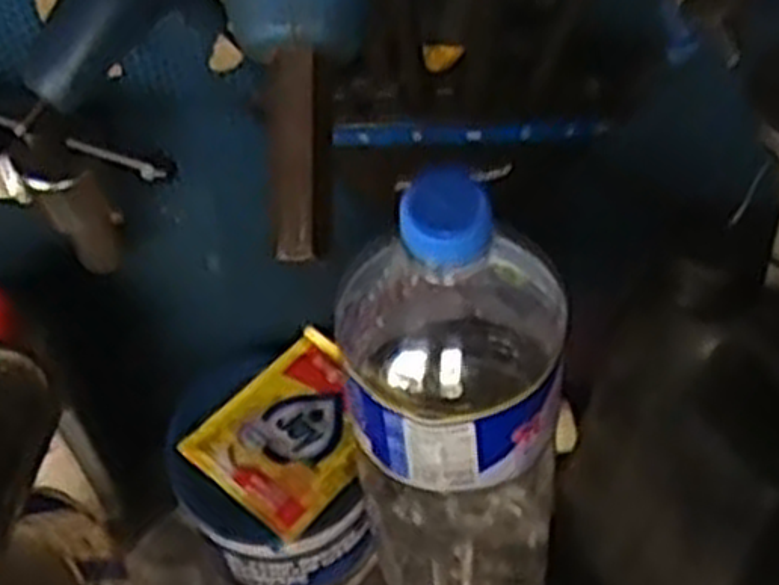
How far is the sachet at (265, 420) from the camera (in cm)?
58.0
